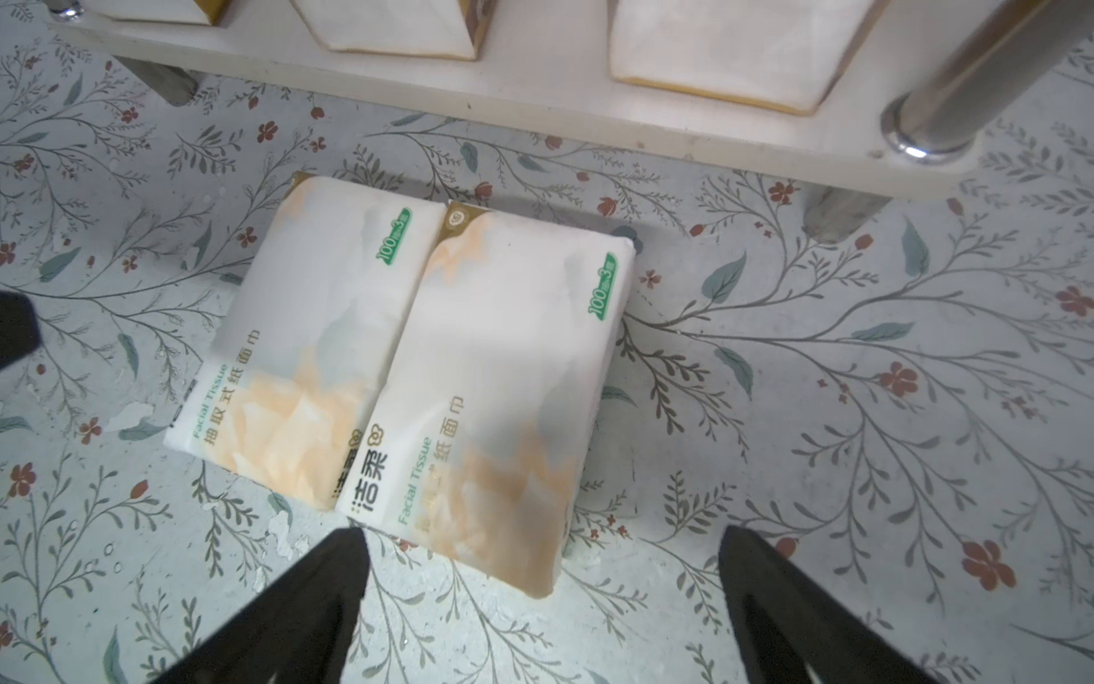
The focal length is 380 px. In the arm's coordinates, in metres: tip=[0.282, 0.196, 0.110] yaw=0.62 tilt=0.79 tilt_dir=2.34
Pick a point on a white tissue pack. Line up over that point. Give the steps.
White tissue pack: pixel (286, 386)
Spot straight below the gripper: (561, 528)
Offset right in the image ≈ -0.115 m
Offset up in the image ≈ 0.049 m
Image right, in the arm's axes = (cos(yaw), sin(yaw)) = (cos(0.62), sin(0.62)) = (0.814, 0.581)
Image up, in the arm's axes = (-sin(yaw), cos(yaw)) = (-0.581, 0.814)
Move = offset right * image right + offset up * image up = -0.115 * (0.814, 0.581) + 0.049 * (-0.581, 0.814) = (-0.122, -0.027) m
Target = tip + move = (0.282, 0.196) + (-0.122, -0.027) = (0.160, 0.169) m
Distance to move = sqrt((-0.122)^2 + (-0.027)^2) = 0.125 m
Lined up before the move (within 0.02 m)? 0.125 >= 0.02, so no
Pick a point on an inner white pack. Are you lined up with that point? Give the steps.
Inner white pack: pixel (465, 471)
Spot straight below the gripper: (561, 528)
Offset right in the image ≈ -0.035 m
Offset up in the image ≈ 0.018 m
Image right, in the arm's axes = (cos(yaw), sin(yaw)) = (cos(0.62), sin(0.62)) = (0.814, 0.581)
Image up, in the arm's axes = (-sin(yaw), cos(yaw)) = (-0.581, 0.814)
Move = offset right * image right + offset up * image up = -0.035 * (0.814, 0.581) + 0.018 * (-0.581, 0.814) = (-0.039, -0.006) m
Target = tip + move = (0.282, 0.196) + (-0.039, -0.006) = (0.243, 0.190) m
Distance to move = sqrt((-0.039)^2 + (-0.006)^2) = 0.039 m
Lined up (within 0.02 m)? 0.039 >= 0.02, so no
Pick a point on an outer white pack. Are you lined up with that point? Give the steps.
Outer white pack: pixel (400, 27)
Spot straight below the gripper: (561, 528)
Offset right in the image ≈ -0.068 m
Offset up in the image ≈ 0.199 m
Image right, in the arm's axes = (cos(yaw), sin(yaw)) = (cos(0.62), sin(0.62)) = (0.814, 0.581)
Image up, in the arm's axes = (-sin(yaw), cos(yaw)) = (-0.581, 0.814)
Move = offset right * image right + offset up * image up = -0.068 * (0.814, 0.581) + 0.199 * (-0.581, 0.814) = (-0.171, 0.122) m
Target = tip + move = (0.282, 0.196) + (-0.171, 0.122) = (0.111, 0.318) m
Distance to move = sqrt((-0.171)^2 + 0.122^2) = 0.210 m
Lined up (within 0.02 m)? 0.210 >= 0.02, so no
